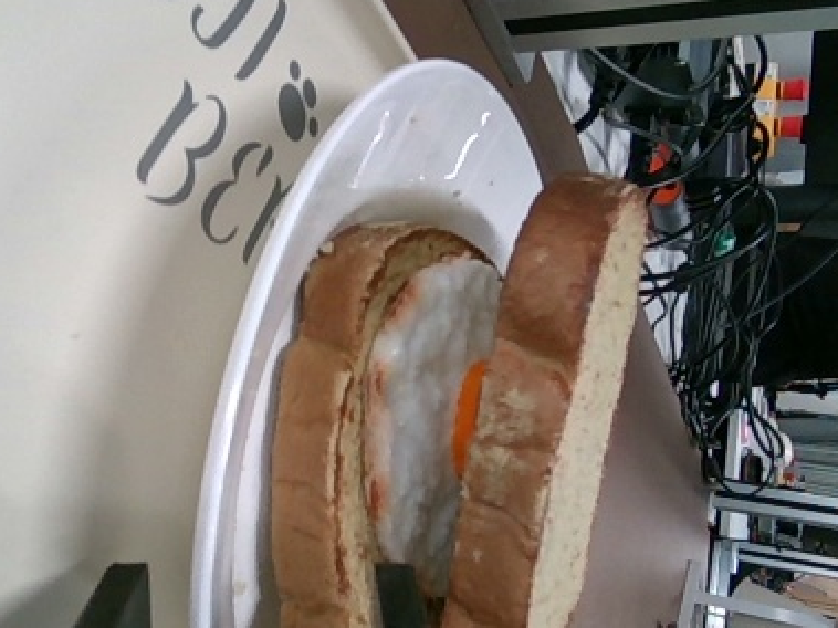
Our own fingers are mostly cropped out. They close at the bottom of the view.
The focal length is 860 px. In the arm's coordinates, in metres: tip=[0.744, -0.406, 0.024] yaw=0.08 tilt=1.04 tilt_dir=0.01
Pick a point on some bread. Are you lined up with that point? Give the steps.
Bread: pixel (321, 598)
Spot straight below the gripper: (223, 599)
Offset right in the picture ≈ 0.028 m
Offset up in the picture ≈ -0.011 m
Picture right, in the arm's axes = (cos(yaw), sin(yaw)) = (cos(0.08), sin(0.08)) = (0.997, 0.080)
Picture up, in the arm's axes = (-sin(yaw), cos(yaw)) = (-0.080, 0.997)
Move = offset right × picture right + offset up × picture up = 0.028 × (0.997, 0.080) + (-0.011) × (-0.080, 0.997) = (0.029, -0.009) m
New position = tip + move = (0.744, -0.406) + (0.029, -0.009) = (0.773, -0.415) m
Length of the move = √(0.029² + (-0.009)²) = 0.030 m
Lined up (within 0.02 m)? 0.030 ≥ 0.02, so no
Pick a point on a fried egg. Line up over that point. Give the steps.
Fried egg: pixel (430, 412)
Spot straight below the gripper: (223, 599)
Offset right in the picture ≈ 0.063 m
Offset up in the picture ≈ 0.023 m
Picture right, in the arm's axes = (cos(yaw), sin(yaw)) = (cos(0.08), sin(0.08)) = (0.997, 0.080)
Picture up, in the arm's axes = (-sin(yaw), cos(yaw)) = (-0.080, 0.997)
Move = offset right × picture right + offset up × picture up = 0.063 × (0.997, 0.080) + 0.023 × (-0.080, 0.997) = (0.061, 0.028) m
New position = tip + move = (0.744, -0.406) + (0.061, 0.028) = (0.805, -0.378) m
Length of the move = √(0.061² + 0.028²) = 0.067 m
Lined up to begin with (within 0.02 m)? 0.067 ≥ 0.02, so no
